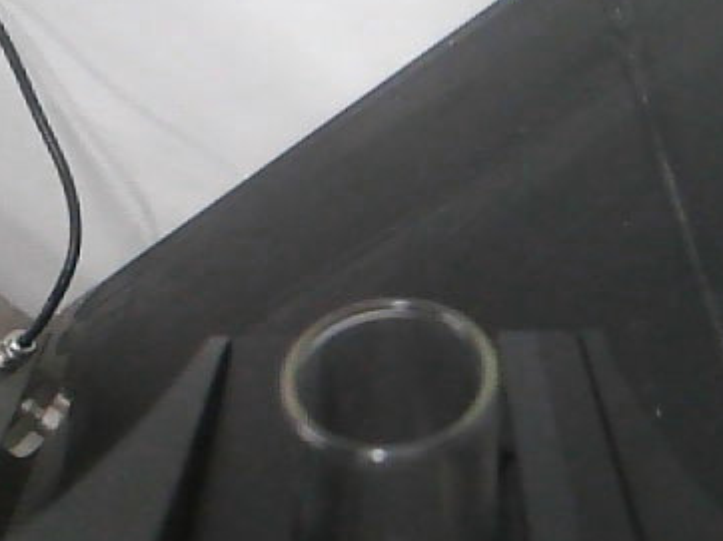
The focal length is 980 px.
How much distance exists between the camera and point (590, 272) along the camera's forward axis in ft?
1.245

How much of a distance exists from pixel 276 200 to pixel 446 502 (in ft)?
1.935

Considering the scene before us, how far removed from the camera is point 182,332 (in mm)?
640

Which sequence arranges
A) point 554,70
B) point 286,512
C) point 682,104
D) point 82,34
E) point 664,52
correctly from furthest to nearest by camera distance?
point 82,34
point 554,70
point 664,52
point 682,104
point 286,512

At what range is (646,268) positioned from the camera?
1.172 ft

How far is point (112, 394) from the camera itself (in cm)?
65.4

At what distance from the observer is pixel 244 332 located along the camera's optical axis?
57.2 centimetres

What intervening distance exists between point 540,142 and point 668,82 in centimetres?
7.1

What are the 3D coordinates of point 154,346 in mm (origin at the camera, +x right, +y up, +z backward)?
(-133, -48, -657)

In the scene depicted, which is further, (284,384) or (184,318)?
(184,318)

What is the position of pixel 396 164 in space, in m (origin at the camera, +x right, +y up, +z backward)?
(0.020, 0.062, -0.575)

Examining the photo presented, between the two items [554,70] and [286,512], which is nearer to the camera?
[286,512]

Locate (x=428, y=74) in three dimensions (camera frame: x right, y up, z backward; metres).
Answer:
(0.042, 0.123, -0.613)

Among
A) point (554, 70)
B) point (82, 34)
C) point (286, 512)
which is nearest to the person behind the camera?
point (286, 512)

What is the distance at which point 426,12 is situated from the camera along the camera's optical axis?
597mm

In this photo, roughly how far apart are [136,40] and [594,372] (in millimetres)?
569

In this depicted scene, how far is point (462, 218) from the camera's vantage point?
0.477 m

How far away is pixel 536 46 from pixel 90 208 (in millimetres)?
349

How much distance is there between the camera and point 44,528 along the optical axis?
8.2cm

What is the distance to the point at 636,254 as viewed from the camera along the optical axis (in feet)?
1.201

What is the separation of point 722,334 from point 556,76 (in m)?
0.224

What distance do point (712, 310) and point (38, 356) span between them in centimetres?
43.7

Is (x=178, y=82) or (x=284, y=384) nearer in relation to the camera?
(x=284, y=384)
